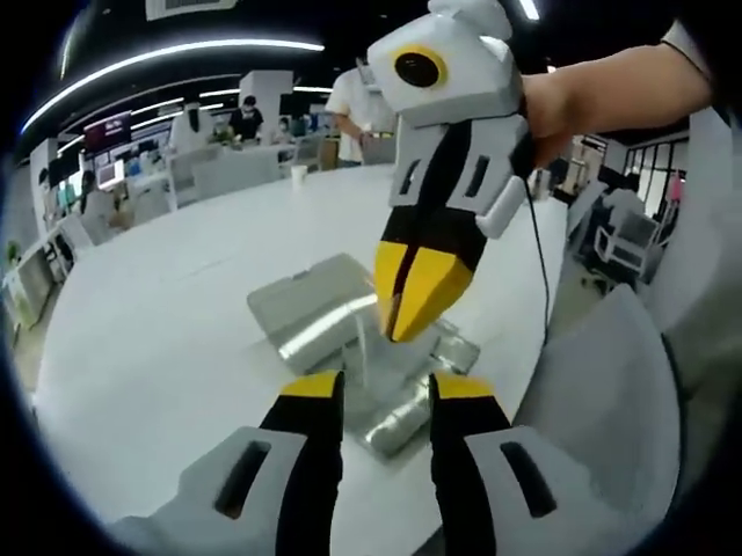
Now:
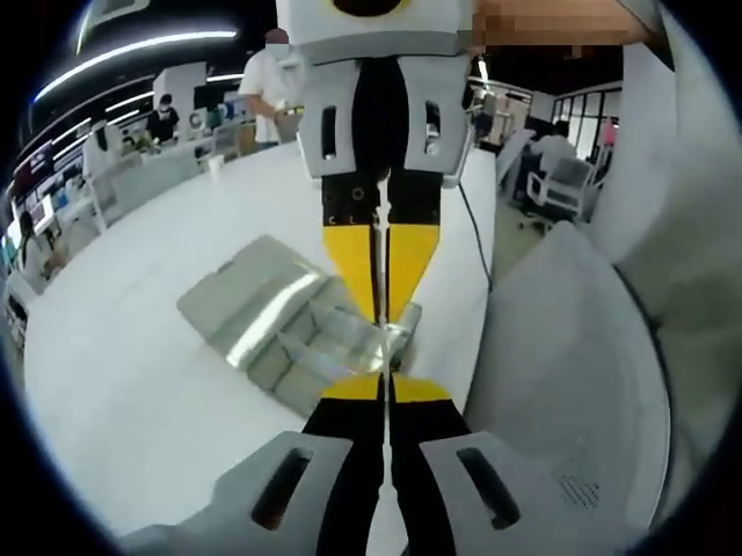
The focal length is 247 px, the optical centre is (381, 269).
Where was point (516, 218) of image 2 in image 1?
[579, 273]
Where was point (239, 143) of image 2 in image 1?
[321, 155]
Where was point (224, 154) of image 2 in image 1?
[307, 165]
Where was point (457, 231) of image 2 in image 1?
[528, 279]
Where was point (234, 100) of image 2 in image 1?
[319, 113]
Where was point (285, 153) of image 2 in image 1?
[367, 176]
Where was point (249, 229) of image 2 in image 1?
[326, 243]
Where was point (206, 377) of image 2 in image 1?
[257, 369]
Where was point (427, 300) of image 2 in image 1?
[486, 343]
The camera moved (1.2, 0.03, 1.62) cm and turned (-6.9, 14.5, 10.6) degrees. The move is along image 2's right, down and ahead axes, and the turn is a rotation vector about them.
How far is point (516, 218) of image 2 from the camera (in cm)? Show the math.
Match in image 1: (579, 273)
Lens distortion: too large to triangulate
Depth by eye ≈ 248.7 cm
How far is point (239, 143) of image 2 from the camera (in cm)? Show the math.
Match in image 1: (321, 155)
Lens distortion: too large to triangulate
Depth by eye ≈ 239.1 cm
